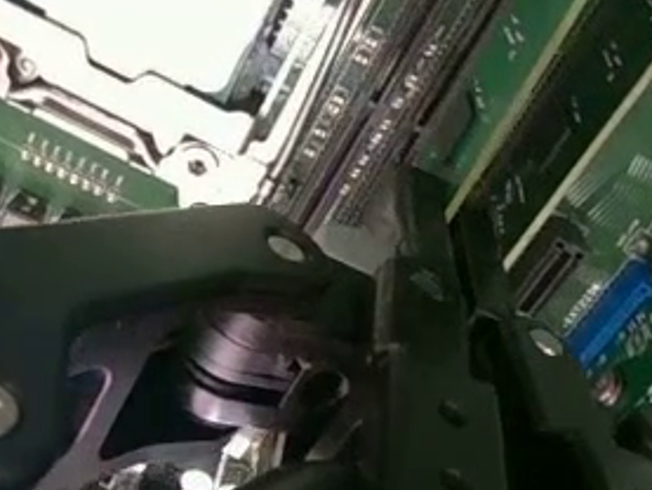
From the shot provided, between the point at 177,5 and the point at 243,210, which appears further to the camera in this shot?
the point at 177,5

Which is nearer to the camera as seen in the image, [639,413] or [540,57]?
[639,413]

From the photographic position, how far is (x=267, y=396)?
0.371 ft

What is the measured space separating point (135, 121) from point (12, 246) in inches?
3.74

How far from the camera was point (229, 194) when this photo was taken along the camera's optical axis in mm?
193

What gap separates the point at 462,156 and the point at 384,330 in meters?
0.059

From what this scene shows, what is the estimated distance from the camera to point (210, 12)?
17.0 cm

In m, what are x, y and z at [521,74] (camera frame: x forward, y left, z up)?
(0.155, -0.033, 0.028)

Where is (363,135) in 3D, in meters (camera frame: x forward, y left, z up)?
(0.184, -0.008, 0.021)

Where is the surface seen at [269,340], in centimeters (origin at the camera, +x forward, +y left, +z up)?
(11.2, 0.7, -1.1)

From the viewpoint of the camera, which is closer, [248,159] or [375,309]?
[375,309]

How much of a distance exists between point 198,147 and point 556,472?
0.355 ft

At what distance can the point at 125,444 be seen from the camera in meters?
0.101

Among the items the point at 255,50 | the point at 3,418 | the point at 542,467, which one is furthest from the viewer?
the point at 255,50

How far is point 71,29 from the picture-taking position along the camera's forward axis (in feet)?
0.577

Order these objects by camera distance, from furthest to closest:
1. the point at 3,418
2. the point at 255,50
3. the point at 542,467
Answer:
the point at 255,50, the point at 542,467, the point at 3,418

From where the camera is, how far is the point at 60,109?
0.609 feet

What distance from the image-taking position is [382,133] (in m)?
0.184

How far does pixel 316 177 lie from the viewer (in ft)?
0.624

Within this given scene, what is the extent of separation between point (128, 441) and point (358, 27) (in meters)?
0.099

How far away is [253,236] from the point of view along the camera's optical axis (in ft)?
0.387
